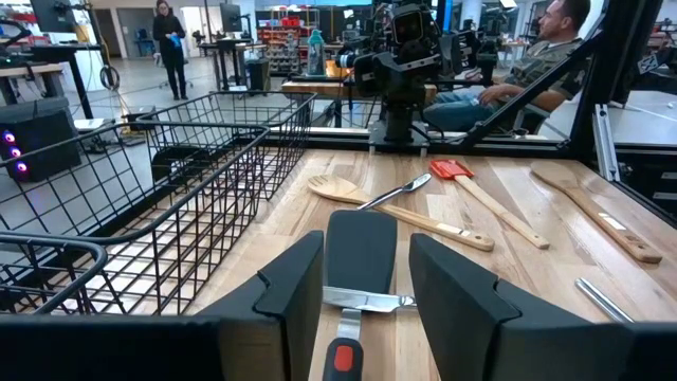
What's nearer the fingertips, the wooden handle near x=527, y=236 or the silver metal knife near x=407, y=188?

wooden handle

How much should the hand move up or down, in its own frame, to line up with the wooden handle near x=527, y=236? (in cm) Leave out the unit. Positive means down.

+11.9

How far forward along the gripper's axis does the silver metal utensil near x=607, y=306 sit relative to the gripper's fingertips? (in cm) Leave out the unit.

14.1

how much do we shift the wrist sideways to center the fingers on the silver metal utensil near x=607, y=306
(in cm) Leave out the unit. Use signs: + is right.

+21.5

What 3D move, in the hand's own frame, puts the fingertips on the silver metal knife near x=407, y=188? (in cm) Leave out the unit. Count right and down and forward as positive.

[+8.4, +10.6, +36.6]

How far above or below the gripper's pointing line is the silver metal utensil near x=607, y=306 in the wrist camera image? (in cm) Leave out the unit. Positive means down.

+13.2

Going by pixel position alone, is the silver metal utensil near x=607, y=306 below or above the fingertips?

below

